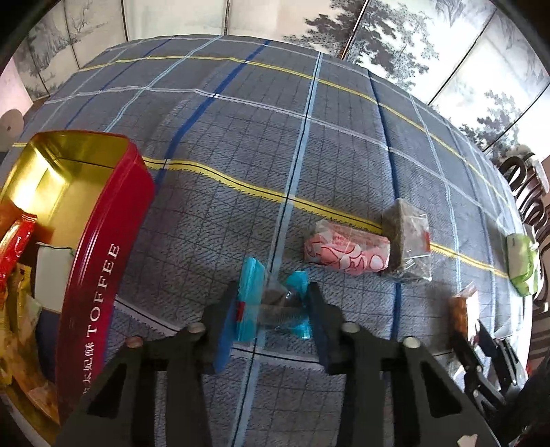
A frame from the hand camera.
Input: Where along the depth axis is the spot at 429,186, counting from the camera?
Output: 20.1 cm.
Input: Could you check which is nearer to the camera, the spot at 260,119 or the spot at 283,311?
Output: The spot at 283,311.
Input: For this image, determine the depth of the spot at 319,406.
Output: 10.4 cm.
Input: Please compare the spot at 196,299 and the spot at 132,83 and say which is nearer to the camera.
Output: The spot at 196,299.
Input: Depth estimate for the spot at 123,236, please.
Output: 11.0 cm.
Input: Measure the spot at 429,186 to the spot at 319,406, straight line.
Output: 25.4 cm.
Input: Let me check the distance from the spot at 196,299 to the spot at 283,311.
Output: 5.4 cm.
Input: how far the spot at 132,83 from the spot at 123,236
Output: 24.8 cm.
